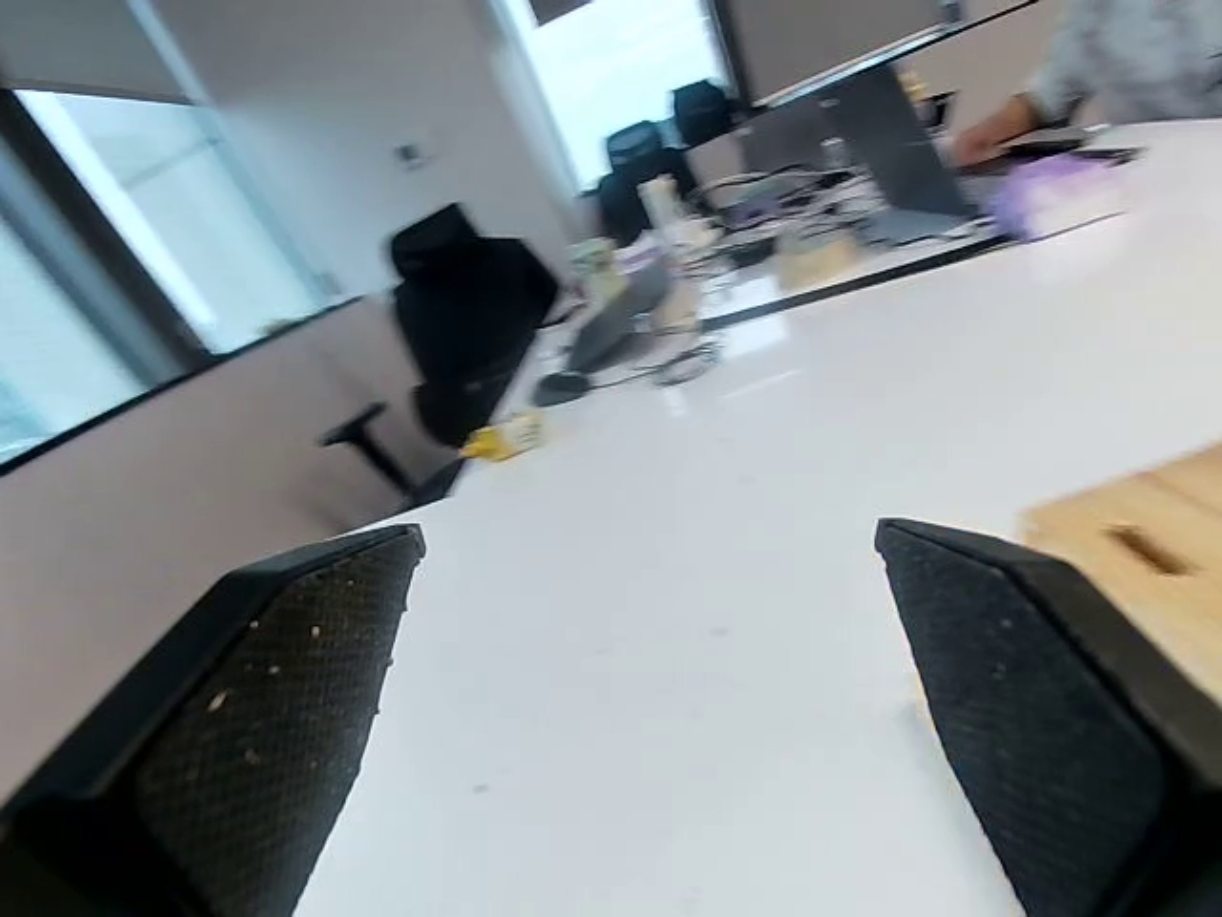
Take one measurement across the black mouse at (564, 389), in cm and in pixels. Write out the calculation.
Actual size ≈ 7.5 cm
Opposite edges: (535, 389), (589, 389)
Size in pixels = 589 - 535 = 54 px
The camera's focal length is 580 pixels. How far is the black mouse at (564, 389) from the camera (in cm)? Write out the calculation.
Depth = focal length · actual size / size in pixels = 580 · 7.5 / 54 = 80.6 cm
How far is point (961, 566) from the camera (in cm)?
7.2
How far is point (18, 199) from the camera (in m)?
1.360
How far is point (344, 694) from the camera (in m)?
0.072
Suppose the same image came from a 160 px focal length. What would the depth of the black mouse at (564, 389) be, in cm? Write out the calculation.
Depth = focal length · actual size / size in pixels = 160 · 7.5 / 54 = 22.2 cm
